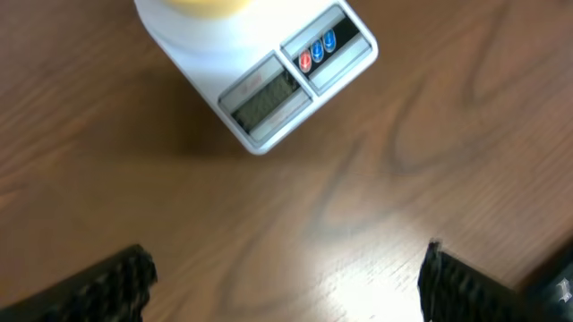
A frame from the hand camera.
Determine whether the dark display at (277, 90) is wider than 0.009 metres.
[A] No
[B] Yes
B
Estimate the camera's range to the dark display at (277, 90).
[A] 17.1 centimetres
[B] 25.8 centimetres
B
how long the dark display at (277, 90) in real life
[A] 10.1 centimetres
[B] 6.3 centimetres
B
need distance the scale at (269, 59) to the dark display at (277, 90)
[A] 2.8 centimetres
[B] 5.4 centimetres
A
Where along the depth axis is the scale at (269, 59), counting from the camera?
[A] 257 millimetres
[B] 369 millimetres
A
